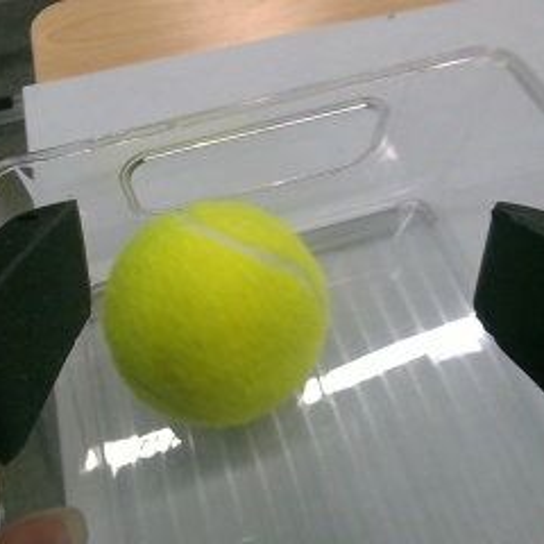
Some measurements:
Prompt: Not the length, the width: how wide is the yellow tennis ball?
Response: Best guess: 6.2 centimeters.

